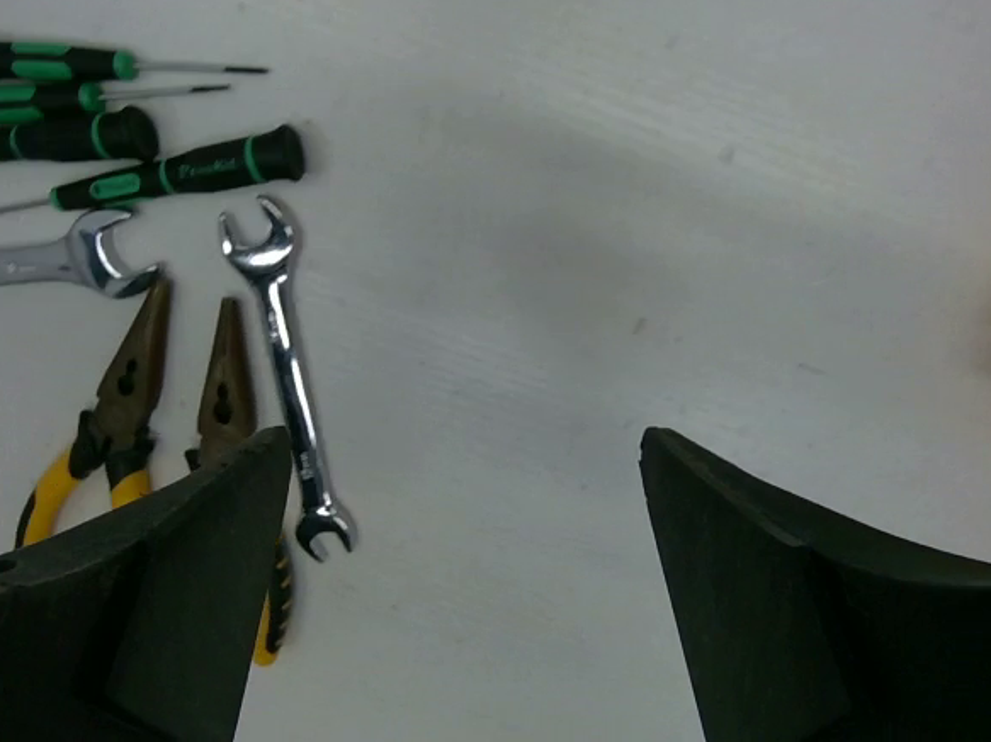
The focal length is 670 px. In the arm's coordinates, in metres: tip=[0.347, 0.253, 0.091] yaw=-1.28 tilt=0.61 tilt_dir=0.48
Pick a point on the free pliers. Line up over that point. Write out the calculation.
Free pliers: pixel (225, 411)
Going straight down, the gripper lands at: (503, 335)
Gap right in the image ≈ -0.110 m
Gap up in the image ≈ -0.032 m
Image right, in the arm's axes = (cos(yaw), sin(yaw)) = (cos(-1.28), sin(-1.28)) = (0.287, -0.958)
Image up, in the arm's axes = (-sin(yaw), cos(yaw)) = (0.958, 0.287)
Move = gap right × image right + gap up × image up = -0.110 × (0.287, -0.958) + (-0.032) × (0.958, 0.287) = (-0.062, 0.096) m
Target = tip + move = (0.347, 0.253) + (-0.062, 0.096) = (0.285, 0.349) m
Distance to move = √((-0.062)² + 0.096²) = 0.114 m
Lined up already (within 0.02 m)? 0.114 ≥ 0.02, so no
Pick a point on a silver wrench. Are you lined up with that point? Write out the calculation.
Silver wrench: pixel (259, 262)
Going straight down, the gripper lands at: (503, 335)
Gap right in the image ≈ -0.090 m
Gap up in the image ≈ 0.027 m
Image right, in the arm's axes = (cos(yaw), sin(yaw)) = (cos(-1.28), sin(-1.28)) = (0.287, -0.958)
Image up, in the arm's axes = (-sin(yaw), cos(yaw)) = (0.958, 0.287)
Move = gap right × image right + gap up × image up = -0.090 × (0.287, -0.958) + 0.027 × (0.958, 0.287) = (0.000, 0.094) m
Target = tip + move = (0.347, 0.253) + (0.000, 0.094) = (0.347, 0.347) m
Distance to move = √(0.000² + 0.094²) = 0.094 m
Lined up (within 0.02 m)? 0.094 ≥ 0.02, so no
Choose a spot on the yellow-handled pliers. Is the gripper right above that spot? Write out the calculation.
Yellow-handled pliers: pixel (113, 440)
Going straight down, the gripper lands at: (503, 335)
Gap right in the image ≈ -0.157 m
Gap up in the image ≈ -0.045 m
Image right, in the arm's axes = (cos(yaw), sin(yaw)) = (cos(-1.28), sin(-1.28)) = (0.287, -0.958)
Image up, in the arm's axes = (-sin(yaw), cos(yaw)) = (0.958, 0.287)
Move = gap right × image right + gap up × image up = -0.157 × (0.287, -0.958) + (-0.045) × (0.958, 0.287) = (-0.088, 0.137) m
Target = tip + move = (0.347, 0.253) + (-0.088, 0.137) = (0.259, 0.390) m
Distance to move = √((-0.088)² + 0.137²) = 0.163 m
Lined up (within 0.02 m)? 0.163 ≥ 0.02, so no
